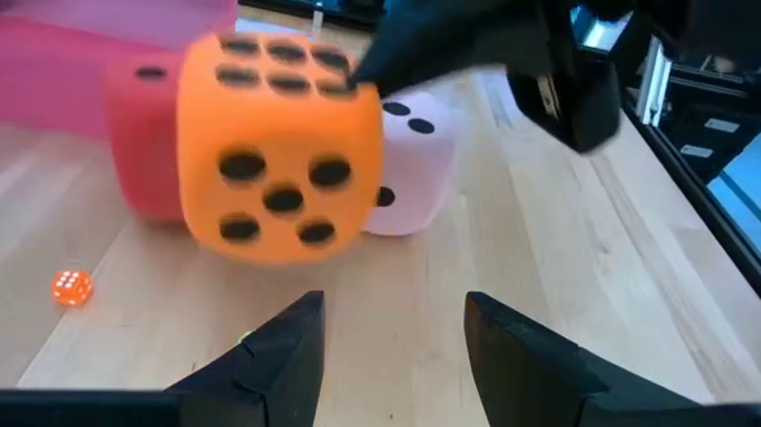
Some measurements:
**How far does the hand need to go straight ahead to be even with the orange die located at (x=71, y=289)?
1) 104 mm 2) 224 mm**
1) 104 mm

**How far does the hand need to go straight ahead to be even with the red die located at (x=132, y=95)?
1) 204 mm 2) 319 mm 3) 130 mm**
3) 130 mm

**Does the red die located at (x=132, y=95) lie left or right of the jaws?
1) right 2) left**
2) left

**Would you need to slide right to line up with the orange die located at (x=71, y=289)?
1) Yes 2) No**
2) No

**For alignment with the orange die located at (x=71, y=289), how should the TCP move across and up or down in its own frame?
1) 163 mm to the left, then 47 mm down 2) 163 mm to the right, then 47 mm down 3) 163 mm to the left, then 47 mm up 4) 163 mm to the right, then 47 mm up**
1) 163 mm to the left, then 47 mm down

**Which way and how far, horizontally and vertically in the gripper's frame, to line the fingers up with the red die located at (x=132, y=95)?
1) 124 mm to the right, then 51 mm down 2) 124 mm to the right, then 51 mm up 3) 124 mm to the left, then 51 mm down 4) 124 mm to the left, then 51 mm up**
4) 124 mm to the left, then 51 mm up

